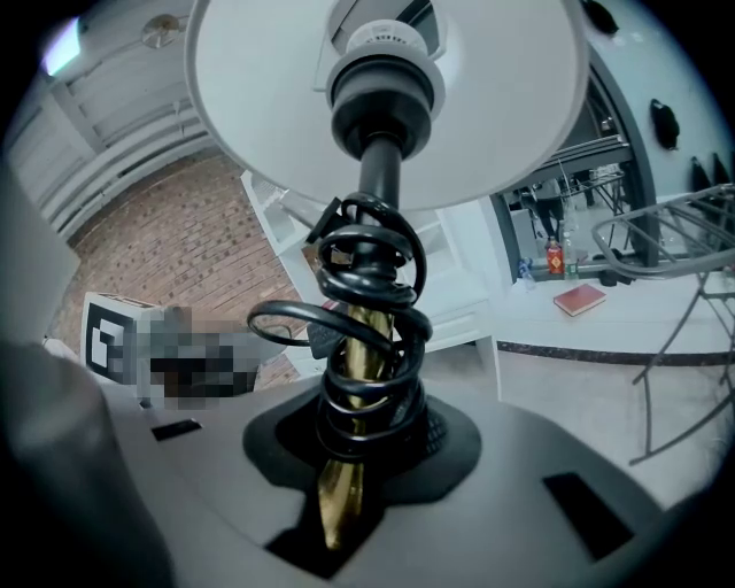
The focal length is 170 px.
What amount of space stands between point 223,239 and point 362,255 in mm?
1515

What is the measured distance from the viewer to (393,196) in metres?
0.080

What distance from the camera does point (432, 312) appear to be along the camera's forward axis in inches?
23.36

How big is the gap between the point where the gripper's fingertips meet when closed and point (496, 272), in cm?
106.4

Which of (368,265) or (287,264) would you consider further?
(287,264)

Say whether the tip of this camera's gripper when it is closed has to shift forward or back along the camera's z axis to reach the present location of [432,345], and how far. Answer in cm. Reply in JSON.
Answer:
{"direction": "forward", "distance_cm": 50.5}

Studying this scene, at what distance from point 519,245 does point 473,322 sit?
3.189ft

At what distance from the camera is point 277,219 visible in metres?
1.014

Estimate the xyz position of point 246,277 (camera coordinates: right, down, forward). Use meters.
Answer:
(-0.917, -0.104, 1.149)

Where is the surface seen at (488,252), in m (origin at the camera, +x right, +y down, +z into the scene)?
(0.663, -0.216, 0.836)

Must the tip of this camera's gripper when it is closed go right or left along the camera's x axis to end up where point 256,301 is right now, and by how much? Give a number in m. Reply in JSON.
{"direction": "left", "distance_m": 0.838}

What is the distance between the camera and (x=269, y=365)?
111.6 centimetres

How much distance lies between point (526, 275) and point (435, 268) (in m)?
0.667

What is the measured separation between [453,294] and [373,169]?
64.5cm

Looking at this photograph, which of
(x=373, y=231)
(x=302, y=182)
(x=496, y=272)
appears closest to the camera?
(x=373, y=231)

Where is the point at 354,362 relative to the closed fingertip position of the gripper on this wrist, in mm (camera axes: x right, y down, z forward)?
(0, -19, -28)

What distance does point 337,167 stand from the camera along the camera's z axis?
0.118 m

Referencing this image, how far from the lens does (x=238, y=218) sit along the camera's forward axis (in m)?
1.119

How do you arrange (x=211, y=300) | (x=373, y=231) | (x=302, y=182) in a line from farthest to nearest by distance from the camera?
(x=211, y=300) → (x=302, y=182) → (x=373, y=231)

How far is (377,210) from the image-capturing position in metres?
0.073

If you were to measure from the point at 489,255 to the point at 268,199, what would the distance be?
1.350 m

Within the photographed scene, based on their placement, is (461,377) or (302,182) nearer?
(302,182)

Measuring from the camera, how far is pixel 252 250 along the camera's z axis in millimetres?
1176

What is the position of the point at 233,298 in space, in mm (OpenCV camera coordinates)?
(-993, 51, 1096)

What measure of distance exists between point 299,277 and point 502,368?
150.4cm

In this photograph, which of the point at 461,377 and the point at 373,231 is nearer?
the point at 373,231

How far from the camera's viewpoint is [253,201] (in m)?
0.959
